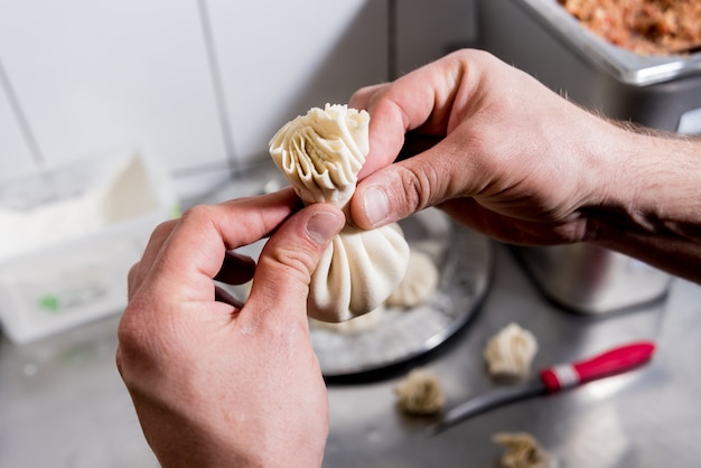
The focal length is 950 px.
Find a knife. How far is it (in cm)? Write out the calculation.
Position in the image: (552, 382)
Edge pixels: (429, 427), (653, 346)
Apparent span = sqrt((653 - 429)^2 + (427 - 346)^2) = 238 px
True span ≈ 18.6 cm
Depth = focal length * true span / apparent span = 950 * 18.6 / 238 = 74.2 cm
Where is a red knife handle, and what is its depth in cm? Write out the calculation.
Position in the image: (597, 366)
Edge pixels: (543, 382), (654, 348)
Apparent span = sqrt((654 - 543)^2 + (382 - 348)^2) = 116 px
True span ≈ 9.1 cm
Depth = focal length * true span / apparent span = 950 * 9.1 / 116 = 74.5 cm
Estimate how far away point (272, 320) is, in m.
0.482
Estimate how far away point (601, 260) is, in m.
0.741
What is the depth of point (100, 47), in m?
0.779
